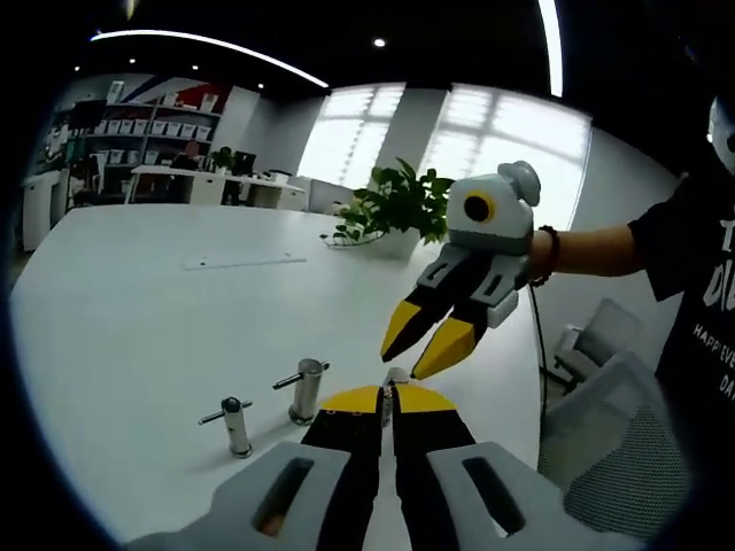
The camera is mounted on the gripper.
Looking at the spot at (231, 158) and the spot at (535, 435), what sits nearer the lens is the spot at (535, 435).
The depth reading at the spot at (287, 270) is 477 mm.
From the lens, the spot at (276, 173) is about 3378 mm away.
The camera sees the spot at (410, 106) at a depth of 2656 mm.
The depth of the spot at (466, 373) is 337 mm.
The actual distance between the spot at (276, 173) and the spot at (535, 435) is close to 4152 mm.
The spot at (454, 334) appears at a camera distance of 151 mm.
